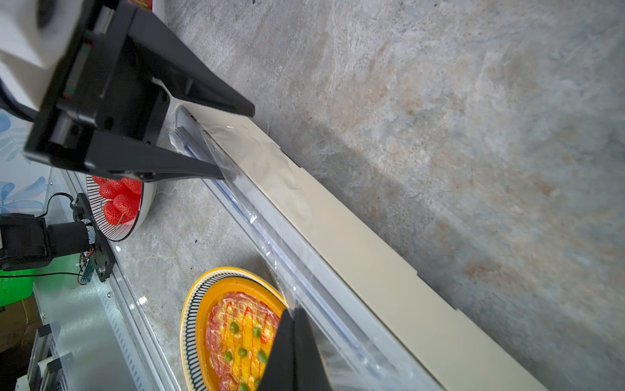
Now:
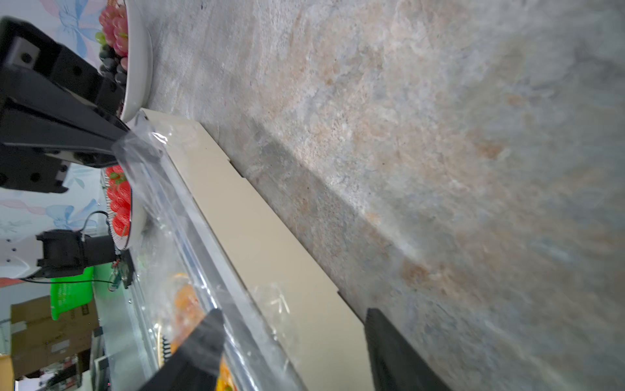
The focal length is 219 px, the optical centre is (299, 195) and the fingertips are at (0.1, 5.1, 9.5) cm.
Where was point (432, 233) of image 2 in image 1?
[494, 242]
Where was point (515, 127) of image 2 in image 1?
[565, 176]
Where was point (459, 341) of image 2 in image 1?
[507, 317]
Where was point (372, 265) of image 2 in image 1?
[438, 264]
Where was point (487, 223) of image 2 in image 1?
[537, 238]
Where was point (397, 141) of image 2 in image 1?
[471, 171]
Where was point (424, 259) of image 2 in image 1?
[485, 260]
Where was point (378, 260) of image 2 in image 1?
[444, 260]
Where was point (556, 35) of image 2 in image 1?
[599, 121]
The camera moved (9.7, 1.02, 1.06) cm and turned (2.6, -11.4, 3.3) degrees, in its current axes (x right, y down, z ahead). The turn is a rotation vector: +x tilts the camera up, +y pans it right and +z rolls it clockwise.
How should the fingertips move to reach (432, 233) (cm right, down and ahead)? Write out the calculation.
In image 1: (494, 242)
Lens distortion: small
With the camera's turn undone = (494, 242) rotated by (-2.6, 11.4, -3.3) degrees = (597, 250)
Disparity in x = 597 - 432 = 165 px
Pixels from centre = 597 - 299 = 298 px
Depth = (focal length * move right - pixels from centre * move ahead) / disparity = (219 * 9.7 - 298 * 1.06) / 165 = (2124.3 - 315.88) / 165 = 1808.42 / 165 = 11.0 cm
Right of the camera ≈ 6.8 cm
Down from the camera ≈ 1.7 cm
Offset = (right, down, depth) - fingertips = (6.8, 1.7, 11.0) - (0.1, 5.1, 9.5) = (6.7, -3.4, 1.5) cm
Between the fingers? no
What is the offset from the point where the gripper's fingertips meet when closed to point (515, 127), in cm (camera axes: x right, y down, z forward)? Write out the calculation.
In image 1: (565, 176)
Lens distortion: small
With the camera's turn undone = (565, 176) rotated by (-2.6, 11.4, -3.3) degrees = (705, 159)
Disparity in x = 705 - 515 = 190 px
Pixels from centre = 705 - 299 = 406 px
Depth = (focal length * move right - pixels from centre * move ahead) / disparity = (219 * 9.7 - 406 * 1.06) / 190 = (2124.3 - 430.36) / 190 = 1693.94 / 190 = 8.9 cm
Right of the camera ≈ 8.8 cm
Down from the camera ≈ -2.6 cm
Offset = (right, down, depth) - fingertips = (8.8, -2.6, 8.9) - (0.1, 5.1, 9.5) = (8.7, -7.7, -0.6) cm
Between the fingers? no
